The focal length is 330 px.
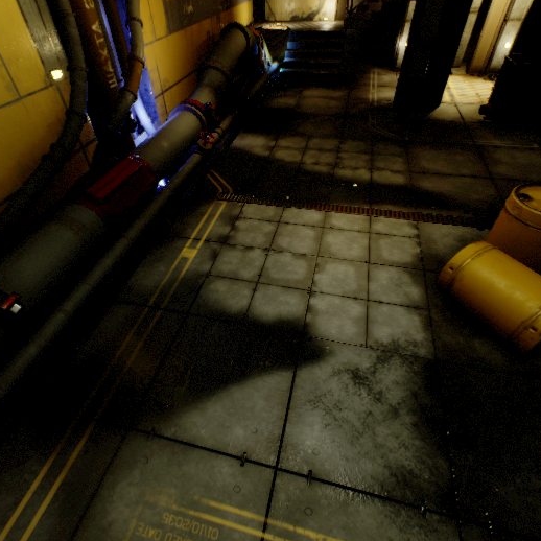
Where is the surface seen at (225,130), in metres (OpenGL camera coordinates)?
(-1.14, 3.48, -8.30)

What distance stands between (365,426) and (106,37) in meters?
7.78

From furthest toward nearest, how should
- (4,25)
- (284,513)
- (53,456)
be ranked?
1. (4,25)
2. (53,456)
3. (284,513)

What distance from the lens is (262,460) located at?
305 cm

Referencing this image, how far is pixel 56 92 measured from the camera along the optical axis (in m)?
5.30

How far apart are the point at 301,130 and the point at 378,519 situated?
27.1 ft

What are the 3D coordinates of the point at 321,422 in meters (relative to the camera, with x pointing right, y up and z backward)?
(0.49, -1.50, -3.31)

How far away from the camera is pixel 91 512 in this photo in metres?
2.74

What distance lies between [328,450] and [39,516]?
2.56 metres

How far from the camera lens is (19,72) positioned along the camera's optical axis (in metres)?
4.65

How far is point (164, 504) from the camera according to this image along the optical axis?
2786 millimetres

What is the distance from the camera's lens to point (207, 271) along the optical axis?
4.90 meters

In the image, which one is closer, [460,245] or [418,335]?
[418,335]

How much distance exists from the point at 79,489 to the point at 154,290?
2413 mm

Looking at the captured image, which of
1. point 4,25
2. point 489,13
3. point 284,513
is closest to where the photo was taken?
point 284,513

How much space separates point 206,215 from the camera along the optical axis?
19.6 feet

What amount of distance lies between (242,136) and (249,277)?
16.9 feet

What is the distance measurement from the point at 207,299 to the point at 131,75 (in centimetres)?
472

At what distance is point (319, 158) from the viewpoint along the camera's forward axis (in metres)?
7.55

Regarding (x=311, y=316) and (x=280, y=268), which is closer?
(x=311, y=316)

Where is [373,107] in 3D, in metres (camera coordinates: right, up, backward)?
(2.96, 4.72, -9.89)

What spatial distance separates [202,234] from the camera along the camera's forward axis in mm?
5557

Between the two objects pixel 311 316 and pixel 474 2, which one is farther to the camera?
pixel 474 2
